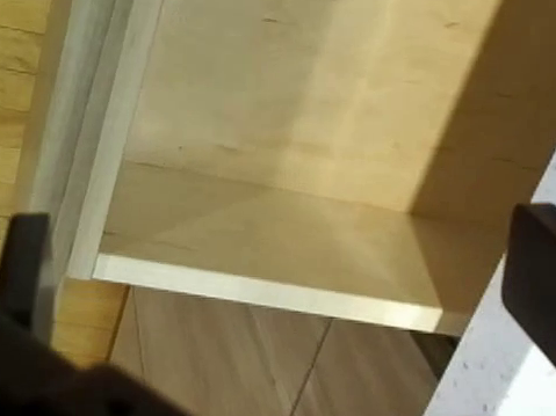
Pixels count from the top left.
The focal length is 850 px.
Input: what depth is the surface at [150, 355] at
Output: 95.0 cm
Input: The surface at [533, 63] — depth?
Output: 43.4 cm
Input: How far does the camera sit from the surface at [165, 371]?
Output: 87.3 cm
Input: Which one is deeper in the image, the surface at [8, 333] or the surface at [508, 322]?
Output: The surface at [508, 322]
